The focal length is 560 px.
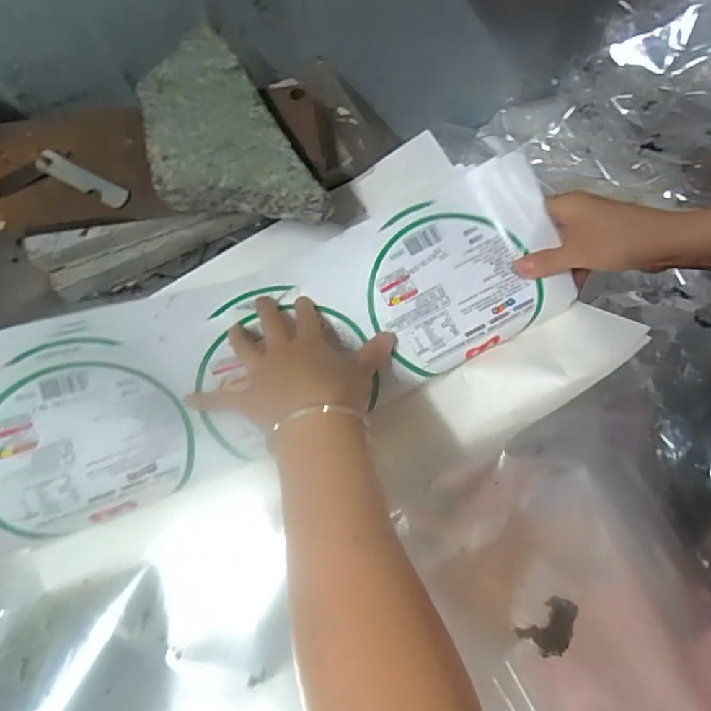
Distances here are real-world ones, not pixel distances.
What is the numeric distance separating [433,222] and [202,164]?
7.77 inches

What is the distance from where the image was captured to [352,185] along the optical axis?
550 mm

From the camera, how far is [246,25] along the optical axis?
0.585 meters

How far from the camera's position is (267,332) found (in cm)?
47.9

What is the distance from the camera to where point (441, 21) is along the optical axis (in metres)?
0.694

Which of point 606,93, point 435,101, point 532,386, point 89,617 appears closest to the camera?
point 89,617

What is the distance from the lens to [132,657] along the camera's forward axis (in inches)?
15.27

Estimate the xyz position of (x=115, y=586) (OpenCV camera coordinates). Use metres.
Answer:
(-0.171, 0.165, 0.406)

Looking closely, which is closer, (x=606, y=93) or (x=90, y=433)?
(x=90, y=433)

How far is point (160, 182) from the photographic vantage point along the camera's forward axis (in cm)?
44.8

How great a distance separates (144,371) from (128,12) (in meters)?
0.365

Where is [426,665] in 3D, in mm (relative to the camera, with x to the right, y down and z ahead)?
(29, 125, 224)

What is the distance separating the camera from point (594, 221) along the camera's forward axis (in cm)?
42.3

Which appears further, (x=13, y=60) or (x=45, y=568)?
(x=13, y=60)

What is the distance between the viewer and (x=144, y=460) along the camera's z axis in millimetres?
420

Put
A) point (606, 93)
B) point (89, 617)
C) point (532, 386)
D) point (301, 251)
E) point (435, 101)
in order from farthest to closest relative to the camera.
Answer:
point (435, 101), point (606, 93), point (301, 251), point (532, 386), point (89, 617)

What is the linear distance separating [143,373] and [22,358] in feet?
0.288

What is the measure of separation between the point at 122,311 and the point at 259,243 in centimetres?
13.8

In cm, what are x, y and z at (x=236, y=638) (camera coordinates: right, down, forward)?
(-8.5, 20.2, 40.2)

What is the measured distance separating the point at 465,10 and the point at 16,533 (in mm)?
729

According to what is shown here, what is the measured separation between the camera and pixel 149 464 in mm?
420

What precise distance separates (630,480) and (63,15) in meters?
0.664

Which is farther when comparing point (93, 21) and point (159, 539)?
point (93, 21)
